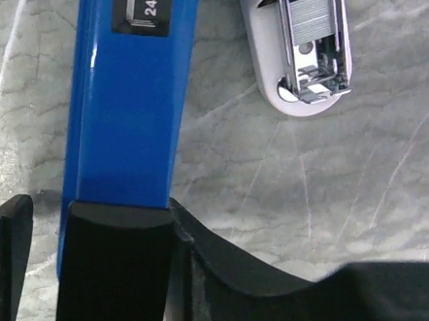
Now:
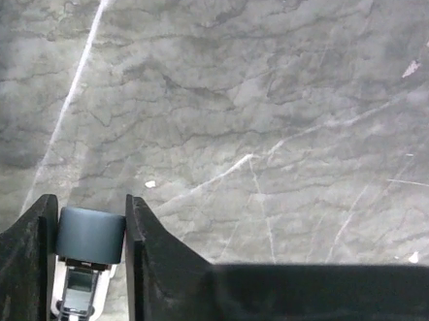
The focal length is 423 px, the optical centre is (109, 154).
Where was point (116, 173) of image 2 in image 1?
hidden
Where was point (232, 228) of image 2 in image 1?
[254, 170]
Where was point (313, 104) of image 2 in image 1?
out of view
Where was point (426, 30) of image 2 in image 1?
out of view
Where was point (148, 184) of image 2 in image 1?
hidden
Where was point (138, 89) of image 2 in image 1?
out of view
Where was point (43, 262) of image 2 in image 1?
on the gripper
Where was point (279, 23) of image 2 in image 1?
out of view
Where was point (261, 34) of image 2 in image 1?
out of view
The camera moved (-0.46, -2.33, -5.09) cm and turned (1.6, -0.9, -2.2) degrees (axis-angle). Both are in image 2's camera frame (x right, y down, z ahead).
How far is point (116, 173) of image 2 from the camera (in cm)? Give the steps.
In image 1: hidden, so can't triangulate
Depth ≈ 19.3 cm
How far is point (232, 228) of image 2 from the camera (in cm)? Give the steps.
In image 1: (254, 170)
Lens distortion: small
Corrected for the turn = (254, 170) rotated by (-1.6, 0.9, 2.2) degrees = (261, 188)
Parallax in y = 188 - 228 = -40 px
Pixels from centre = 188 - 154 = 34 px
Depth = (focal length · move down - pixels from centre · move ahead) / parallax = (423 · (-2.33) - 34 · (-5.09)) / (-40) = (-985.59 - (-173.06)) / (-40) = -812.53 / (-40) = 20.3 cm
